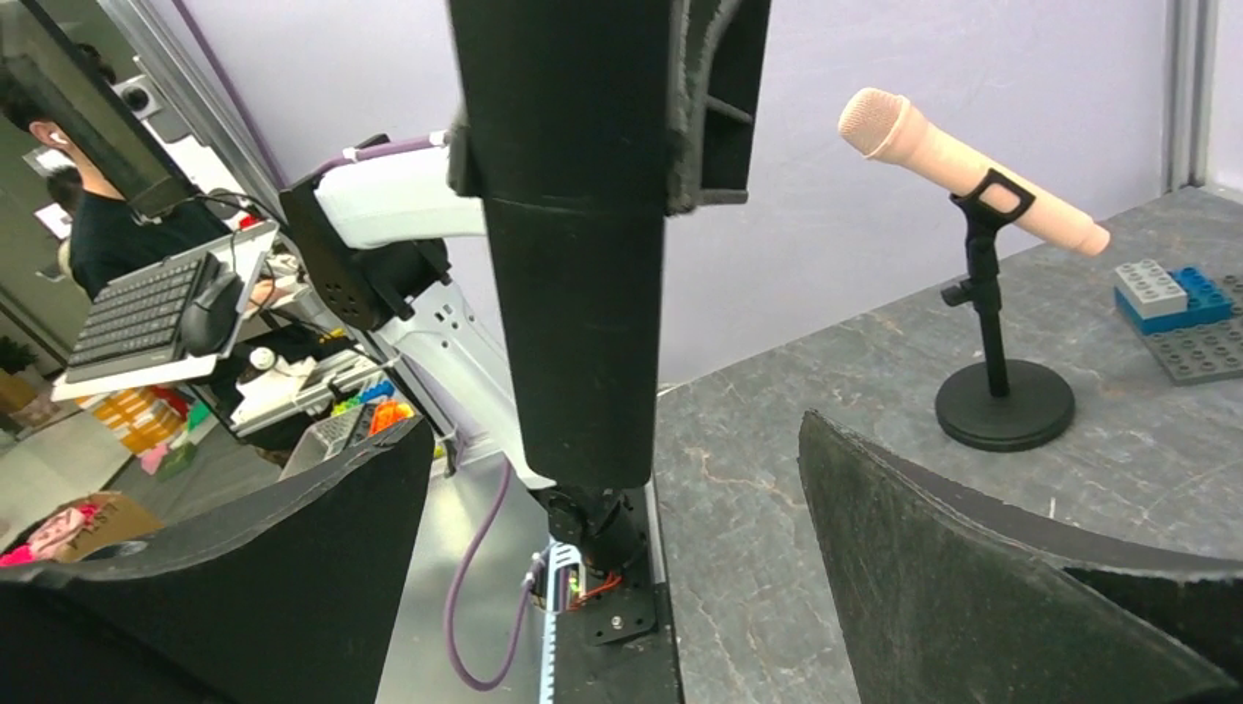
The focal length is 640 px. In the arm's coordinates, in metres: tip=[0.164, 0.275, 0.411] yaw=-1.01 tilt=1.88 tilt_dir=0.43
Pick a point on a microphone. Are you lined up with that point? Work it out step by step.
Microphone: pixel (953, 162)
Spot straight below the gripper: (612, 426)
Offset right in the image ≈ 0.222 m
Offset up in the image ≈ 0.360 m
Image right, in the arm's axes = (cos(yaw), sin(yaw)) = (cos(-1.01), sin(-1.01)) = (0.532, -0.847)
Image up, in the arm's axes = (-sin(yaw), cos(yaw)) = (0.847, 0.532)
Move = offset right × image right + offset up × image up = 0.222 × (0.532, -0.847) + 0.360 × (0.847, 0.532) = (0.423, 0.003) m
Target = tip + move = (0.164, 0.275) + (0.423, 0.003) = (0.587, 0.278) m
Length of the move = √(0.423² + 0.003²) = 0.423 m
Lined up (within 0.02 m)? 0.423 ≥ 0.02, so no
